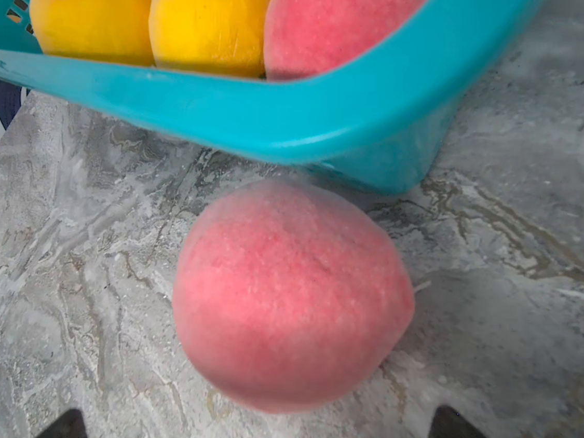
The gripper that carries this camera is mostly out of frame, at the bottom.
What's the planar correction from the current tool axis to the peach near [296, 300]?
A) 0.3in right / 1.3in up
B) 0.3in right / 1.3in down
A
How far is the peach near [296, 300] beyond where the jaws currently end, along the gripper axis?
0.4in
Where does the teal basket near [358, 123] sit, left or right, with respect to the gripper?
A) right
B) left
A
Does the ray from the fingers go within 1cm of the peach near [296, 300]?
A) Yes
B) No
B
